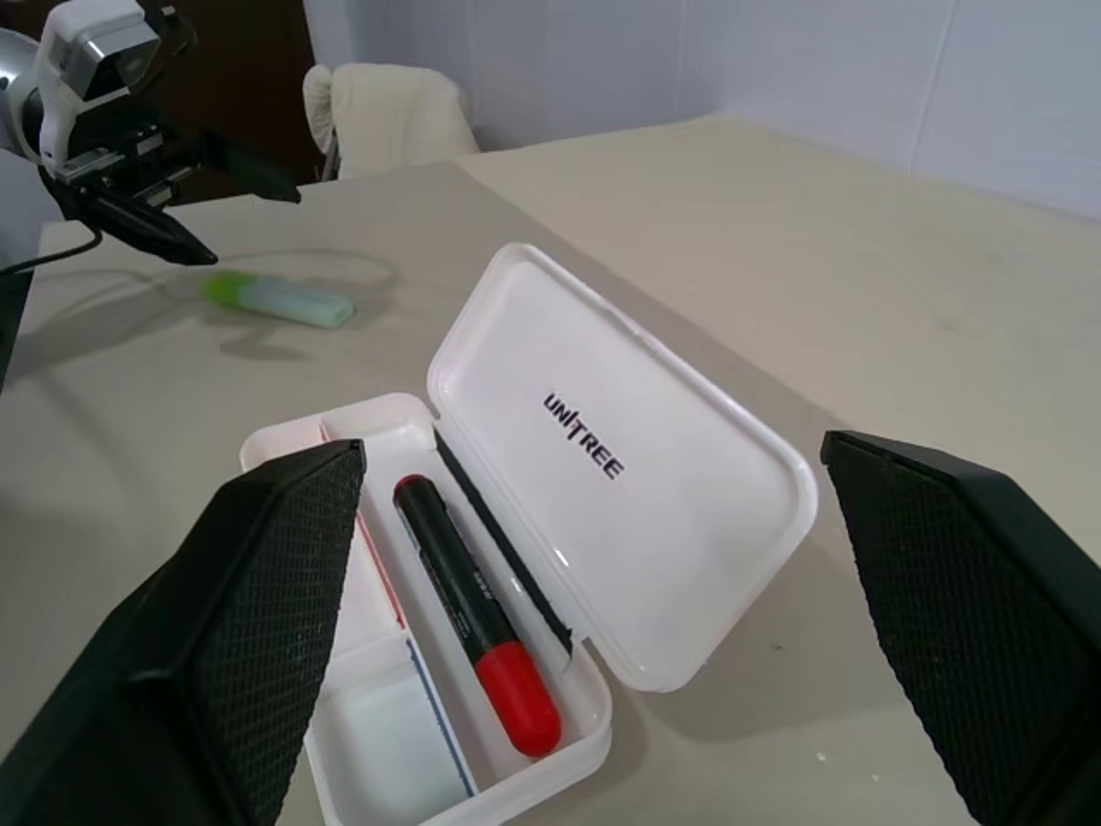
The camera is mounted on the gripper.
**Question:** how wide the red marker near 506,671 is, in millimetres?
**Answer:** 17 mm wide.

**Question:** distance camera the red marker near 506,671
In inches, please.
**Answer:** I'd estimate 8.5 in.

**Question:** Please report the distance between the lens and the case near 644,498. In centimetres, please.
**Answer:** 23.8 cm.

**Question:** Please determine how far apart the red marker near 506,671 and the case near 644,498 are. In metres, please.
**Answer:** My estimate is 0.074 m.

